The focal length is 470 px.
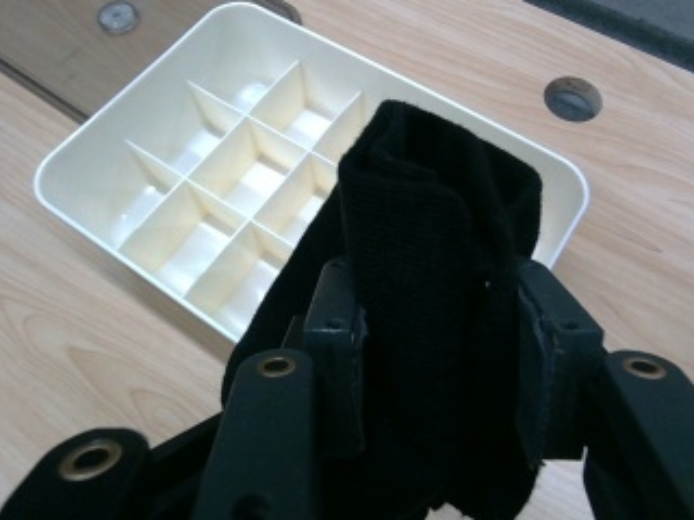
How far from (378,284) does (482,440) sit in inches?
1.47

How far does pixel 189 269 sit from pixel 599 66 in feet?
1.262

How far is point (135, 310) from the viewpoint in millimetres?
343

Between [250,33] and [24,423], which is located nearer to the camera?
[24,423]

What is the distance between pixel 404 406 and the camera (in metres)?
0.086

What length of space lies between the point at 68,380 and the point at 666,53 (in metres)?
1.519

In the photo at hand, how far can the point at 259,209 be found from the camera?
1.021 feet

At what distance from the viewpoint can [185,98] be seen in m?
0.365

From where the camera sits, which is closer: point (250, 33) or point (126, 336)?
point (126, 336)

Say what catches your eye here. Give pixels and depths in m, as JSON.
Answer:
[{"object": "folded black cloth", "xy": [434, 250], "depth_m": 0.076}]

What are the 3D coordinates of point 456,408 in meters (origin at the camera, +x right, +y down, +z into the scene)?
(0.020, 0.027, 0.085)

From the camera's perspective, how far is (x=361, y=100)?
348 millimetres

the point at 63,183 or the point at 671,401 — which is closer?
the point at 671,401

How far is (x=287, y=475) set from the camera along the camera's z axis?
51 mm

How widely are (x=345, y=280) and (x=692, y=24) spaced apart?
1.637 meters

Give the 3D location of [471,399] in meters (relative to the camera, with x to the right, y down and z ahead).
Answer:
(0.023, 0.026, 0.087)

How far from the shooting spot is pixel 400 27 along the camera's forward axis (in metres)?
0.434

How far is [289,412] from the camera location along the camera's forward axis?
0.198 feet
